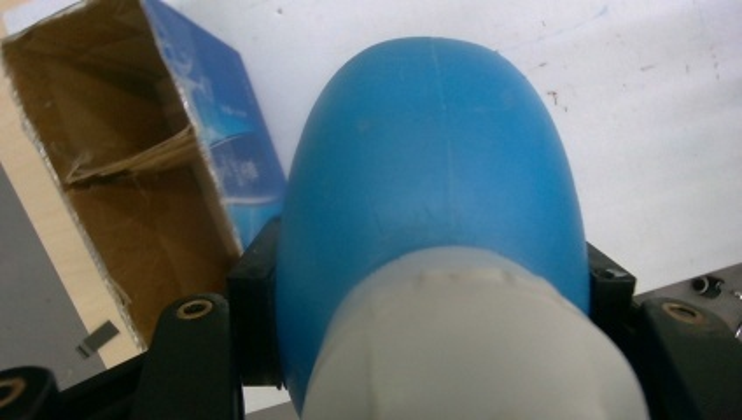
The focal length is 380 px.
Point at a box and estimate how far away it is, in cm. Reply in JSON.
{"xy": [147, 133], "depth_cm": 35.4}
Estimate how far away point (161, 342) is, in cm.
7.0
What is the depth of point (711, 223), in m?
0.41
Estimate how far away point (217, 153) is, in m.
0.26
